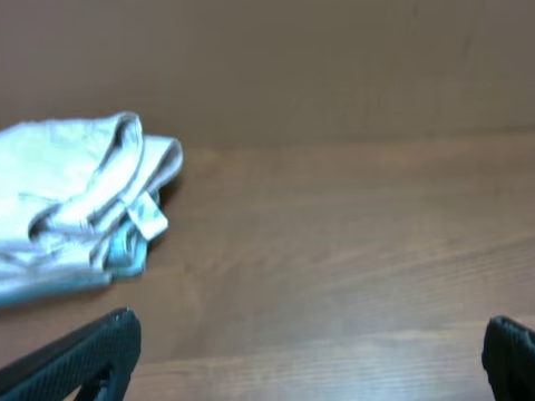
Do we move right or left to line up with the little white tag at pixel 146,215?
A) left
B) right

A

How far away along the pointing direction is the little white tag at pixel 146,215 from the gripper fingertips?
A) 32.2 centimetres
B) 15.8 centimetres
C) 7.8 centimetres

A

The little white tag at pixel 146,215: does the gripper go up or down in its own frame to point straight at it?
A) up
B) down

B

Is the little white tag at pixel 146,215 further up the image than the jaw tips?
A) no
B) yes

B

